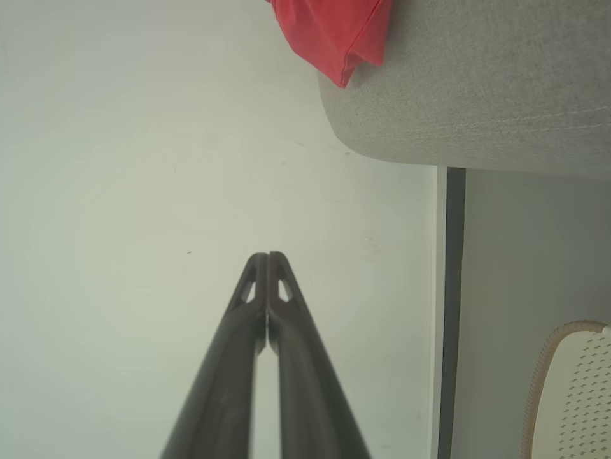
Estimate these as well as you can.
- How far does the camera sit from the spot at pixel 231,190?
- The depth is 61.3 centimetres.
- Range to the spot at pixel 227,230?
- The camera is 62.7 centimetres from the spot at pixel 227,230.
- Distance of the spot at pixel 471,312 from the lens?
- Depth: 69.9 centimetres.
